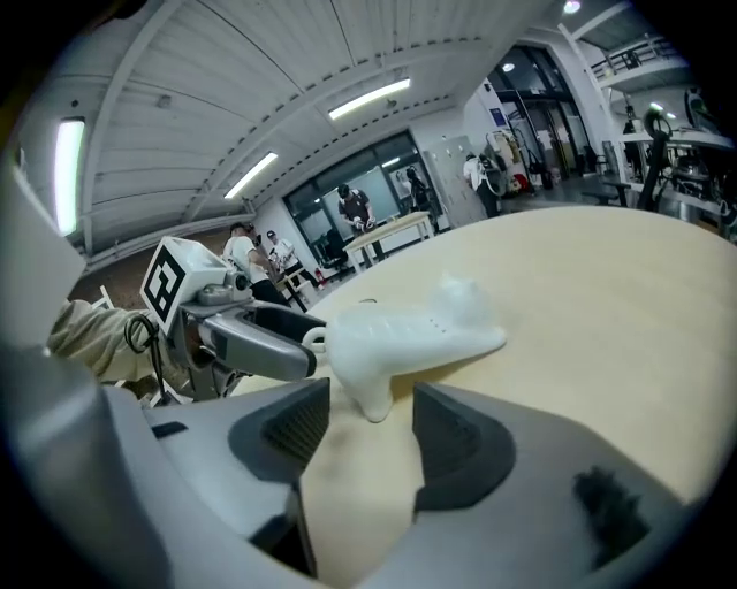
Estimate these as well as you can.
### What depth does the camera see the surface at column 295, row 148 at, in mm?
2668 mm

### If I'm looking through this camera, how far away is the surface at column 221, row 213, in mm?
3053 mm

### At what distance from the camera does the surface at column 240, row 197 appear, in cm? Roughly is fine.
311 cm

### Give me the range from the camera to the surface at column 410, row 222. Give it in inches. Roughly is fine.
67 in

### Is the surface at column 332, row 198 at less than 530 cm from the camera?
yes

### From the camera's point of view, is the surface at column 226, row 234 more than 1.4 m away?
yes

